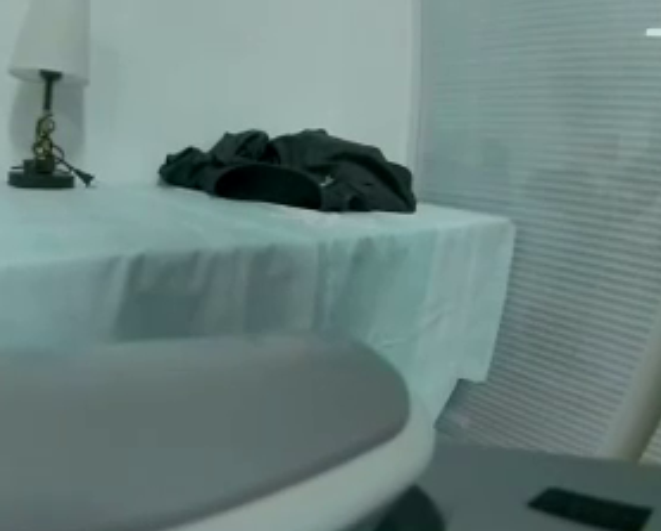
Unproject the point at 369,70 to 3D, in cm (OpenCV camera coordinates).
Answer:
(15.8, -62.9, 111.3)

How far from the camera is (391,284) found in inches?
19.32

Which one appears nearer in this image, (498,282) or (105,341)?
(105,341)

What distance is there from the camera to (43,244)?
7.71 inches

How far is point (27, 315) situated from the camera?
16.4 centimetres

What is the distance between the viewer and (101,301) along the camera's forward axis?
20.0 centimetres

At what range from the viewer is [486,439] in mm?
1057

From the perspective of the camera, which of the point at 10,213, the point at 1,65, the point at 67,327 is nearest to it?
the point at 67,327

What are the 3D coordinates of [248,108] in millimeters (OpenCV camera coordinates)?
(-209, -434, 915)

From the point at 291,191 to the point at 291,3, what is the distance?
75.4 centimetres

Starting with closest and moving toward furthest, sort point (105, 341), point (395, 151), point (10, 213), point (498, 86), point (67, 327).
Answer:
point (67, 327), point (105, 341), point (10, 213), point (498, 86), point (395, 151)

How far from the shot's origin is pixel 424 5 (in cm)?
98.3

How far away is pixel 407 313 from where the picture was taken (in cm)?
55.5

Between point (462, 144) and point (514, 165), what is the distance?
0.514 ft

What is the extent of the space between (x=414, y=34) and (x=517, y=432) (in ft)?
3.84

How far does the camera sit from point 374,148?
734 millimetres

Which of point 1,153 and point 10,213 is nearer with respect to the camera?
point 10,213

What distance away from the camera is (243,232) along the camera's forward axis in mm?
343

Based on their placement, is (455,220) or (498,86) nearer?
(455,220)

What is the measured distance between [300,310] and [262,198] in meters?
0.30

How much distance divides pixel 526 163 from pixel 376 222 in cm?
61.5

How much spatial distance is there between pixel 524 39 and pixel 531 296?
25.77 inches

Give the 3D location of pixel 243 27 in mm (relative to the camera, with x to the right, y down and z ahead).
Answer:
(-201, -648, 833)
